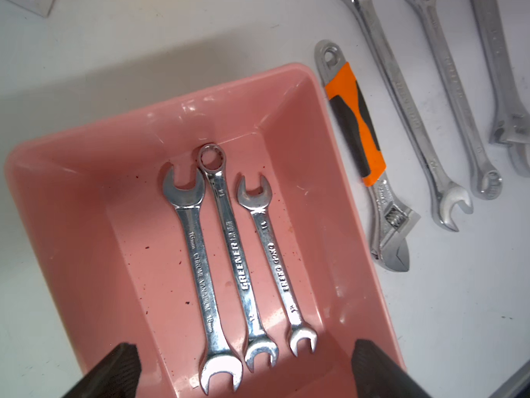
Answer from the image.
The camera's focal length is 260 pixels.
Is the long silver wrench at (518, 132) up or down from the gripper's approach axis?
up
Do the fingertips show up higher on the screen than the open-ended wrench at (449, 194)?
no
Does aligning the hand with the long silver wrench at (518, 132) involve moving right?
yes
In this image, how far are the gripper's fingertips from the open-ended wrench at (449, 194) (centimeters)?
26.9 centimeters
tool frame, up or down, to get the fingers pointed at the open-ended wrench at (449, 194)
down
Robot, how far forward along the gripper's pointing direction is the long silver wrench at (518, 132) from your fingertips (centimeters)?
21.9 centimeters
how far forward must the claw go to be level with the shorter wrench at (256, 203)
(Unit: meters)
0.130 meters
